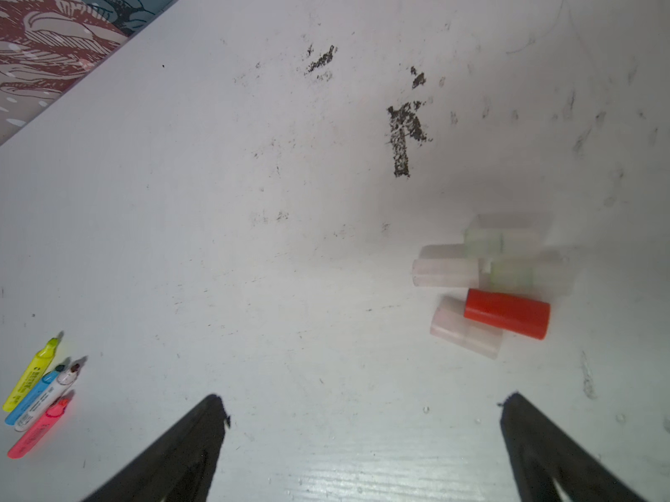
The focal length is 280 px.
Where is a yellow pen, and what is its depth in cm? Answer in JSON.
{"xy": [32, 375], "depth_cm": 32.5}
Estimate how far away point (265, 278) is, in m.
0.220
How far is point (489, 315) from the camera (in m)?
0.146
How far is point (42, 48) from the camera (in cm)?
35.6
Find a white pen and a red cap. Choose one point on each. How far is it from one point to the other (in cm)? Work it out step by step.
White pen: pixel (54, 391), depth ≈ 30.0 cm
Red cap: pixel (517, 314), depth ≈ 14.0 cm
Difference across the image ≈ 42.1 cm
Depth difference = 30.0 - 14.0 = 16.0 cm
Total distance = √(difference across the image² + depth difference²) = √(42.1² + 16.0²) = 45.0 cm
